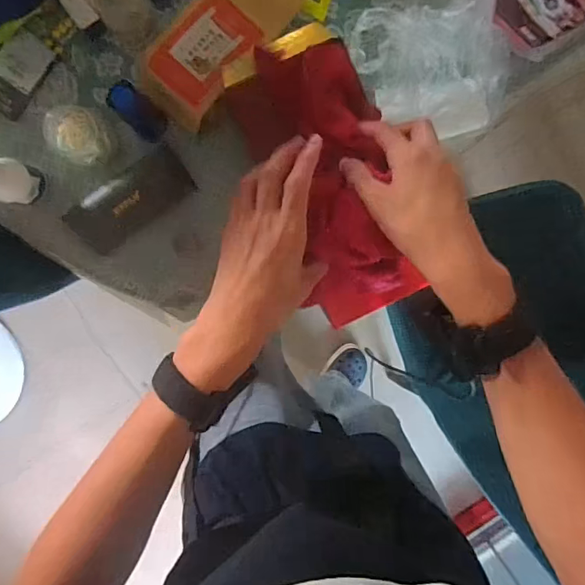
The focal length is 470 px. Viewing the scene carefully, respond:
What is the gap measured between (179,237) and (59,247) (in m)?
0.16

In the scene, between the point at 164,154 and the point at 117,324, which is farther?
the point at 117,324

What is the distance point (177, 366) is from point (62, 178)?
1.141ft

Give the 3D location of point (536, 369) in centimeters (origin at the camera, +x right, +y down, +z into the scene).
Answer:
(16.5, 5.1, 32.5)

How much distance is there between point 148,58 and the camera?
0.51 m

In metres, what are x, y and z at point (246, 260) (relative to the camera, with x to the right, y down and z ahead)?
(-0.038, -0.027, 0.375)

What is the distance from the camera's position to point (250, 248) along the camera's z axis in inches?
14.82

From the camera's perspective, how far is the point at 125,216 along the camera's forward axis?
1.824 feet

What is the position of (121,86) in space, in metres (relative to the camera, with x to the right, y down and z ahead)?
(-0.173, -0.207, 0.449)

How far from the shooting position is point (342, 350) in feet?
4.64

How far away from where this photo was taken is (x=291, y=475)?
0.48m

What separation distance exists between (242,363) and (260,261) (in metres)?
0.08

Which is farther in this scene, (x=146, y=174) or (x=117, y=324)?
(x=117, y=324)

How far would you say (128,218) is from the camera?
0.56 meters

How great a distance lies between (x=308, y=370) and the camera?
59.65 inches

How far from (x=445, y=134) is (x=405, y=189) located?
0.28 m

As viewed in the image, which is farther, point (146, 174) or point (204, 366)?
point (146, 174)

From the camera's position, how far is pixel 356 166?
15.36 inches

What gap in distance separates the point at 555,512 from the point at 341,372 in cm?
109.4

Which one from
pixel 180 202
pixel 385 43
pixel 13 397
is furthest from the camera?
pixel 13 397

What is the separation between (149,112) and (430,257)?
0.38 meters

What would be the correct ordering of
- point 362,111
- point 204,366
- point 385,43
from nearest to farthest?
point 204,366, point 362,111, point 385,43

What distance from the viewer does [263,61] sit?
0.44m
